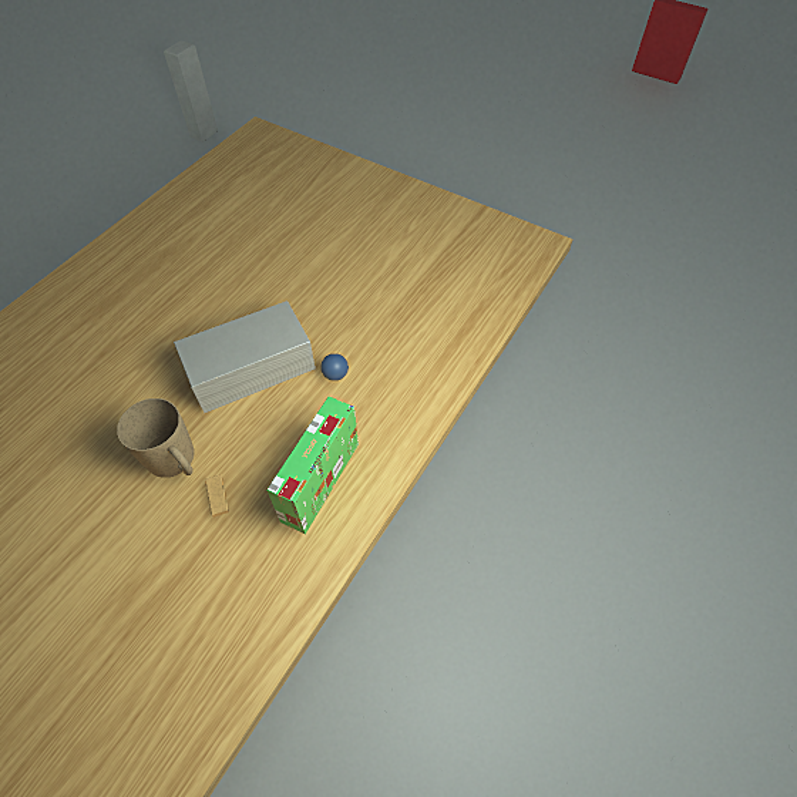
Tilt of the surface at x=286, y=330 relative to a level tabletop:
0 degrees
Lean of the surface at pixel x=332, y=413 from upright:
90 degrees
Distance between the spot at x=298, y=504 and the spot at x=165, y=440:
0.25 m
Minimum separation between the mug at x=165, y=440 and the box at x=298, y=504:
0.12 m
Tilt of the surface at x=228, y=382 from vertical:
1 degree
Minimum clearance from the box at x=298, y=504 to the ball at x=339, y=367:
0.08 m
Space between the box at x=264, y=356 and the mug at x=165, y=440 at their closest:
0.04 m
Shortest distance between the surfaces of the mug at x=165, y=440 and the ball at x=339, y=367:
0.20 m
